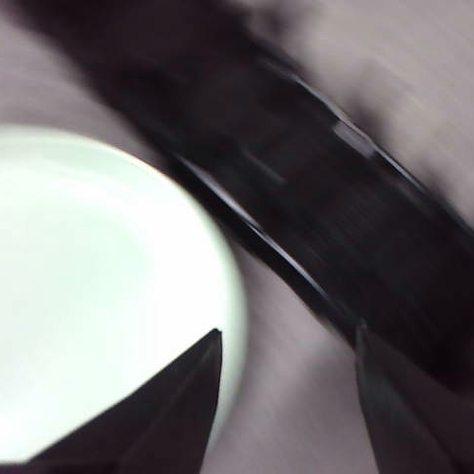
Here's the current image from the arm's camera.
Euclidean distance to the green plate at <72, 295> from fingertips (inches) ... 6.4
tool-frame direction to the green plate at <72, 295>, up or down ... down
